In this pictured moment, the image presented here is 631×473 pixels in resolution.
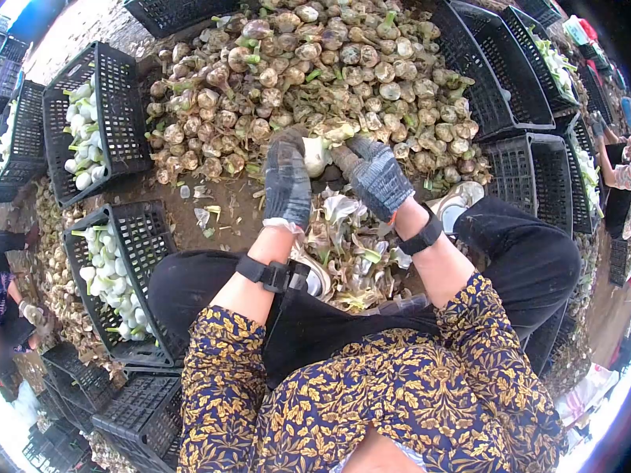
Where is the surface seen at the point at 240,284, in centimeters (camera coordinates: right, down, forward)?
(-8.6, 5.6, 26.7)

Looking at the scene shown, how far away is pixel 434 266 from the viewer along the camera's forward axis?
268mm

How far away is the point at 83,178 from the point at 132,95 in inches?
12.12

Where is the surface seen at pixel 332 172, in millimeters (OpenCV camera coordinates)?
(21, -79, 292)

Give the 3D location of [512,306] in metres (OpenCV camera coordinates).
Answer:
(0.328, 0.112, 0.287)

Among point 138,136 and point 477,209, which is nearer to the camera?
point 477,209

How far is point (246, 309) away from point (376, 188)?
20.0 centimetres

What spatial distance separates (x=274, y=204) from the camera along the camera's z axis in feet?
0.887

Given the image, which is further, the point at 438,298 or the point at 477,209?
the point at 477,209

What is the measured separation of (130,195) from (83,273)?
310 millimetres

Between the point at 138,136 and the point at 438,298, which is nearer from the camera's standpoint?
the point at 438,298

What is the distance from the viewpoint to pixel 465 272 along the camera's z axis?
25.2 cm

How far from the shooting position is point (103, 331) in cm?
50.5

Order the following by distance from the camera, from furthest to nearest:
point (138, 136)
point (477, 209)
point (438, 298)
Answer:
point (138, 136) > point (477, 209) > point (438, 298)

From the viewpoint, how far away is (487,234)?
398 millimetres

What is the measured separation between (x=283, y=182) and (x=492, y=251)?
1.371 feet

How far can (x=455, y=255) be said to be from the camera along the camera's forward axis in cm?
25.8

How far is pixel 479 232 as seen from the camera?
424 mm

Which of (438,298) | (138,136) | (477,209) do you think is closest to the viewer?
(438,298)

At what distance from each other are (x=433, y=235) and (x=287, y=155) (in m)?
0.185

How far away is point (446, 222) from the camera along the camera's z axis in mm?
546

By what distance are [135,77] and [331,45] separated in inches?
25.97

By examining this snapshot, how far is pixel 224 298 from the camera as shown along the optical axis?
265 millimetres
